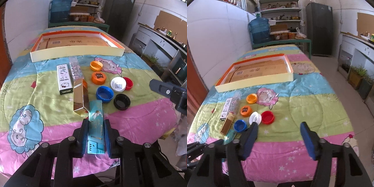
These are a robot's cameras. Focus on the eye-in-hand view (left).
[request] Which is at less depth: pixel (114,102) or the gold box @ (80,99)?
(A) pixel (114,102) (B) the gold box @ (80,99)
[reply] B
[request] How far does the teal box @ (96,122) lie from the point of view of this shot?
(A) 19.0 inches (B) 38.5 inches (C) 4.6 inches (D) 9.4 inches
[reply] C
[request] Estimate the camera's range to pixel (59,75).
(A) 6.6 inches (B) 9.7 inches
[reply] A
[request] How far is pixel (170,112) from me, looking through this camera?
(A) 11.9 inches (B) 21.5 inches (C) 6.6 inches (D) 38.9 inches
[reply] C
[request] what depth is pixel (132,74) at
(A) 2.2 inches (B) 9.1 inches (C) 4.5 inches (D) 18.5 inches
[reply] B
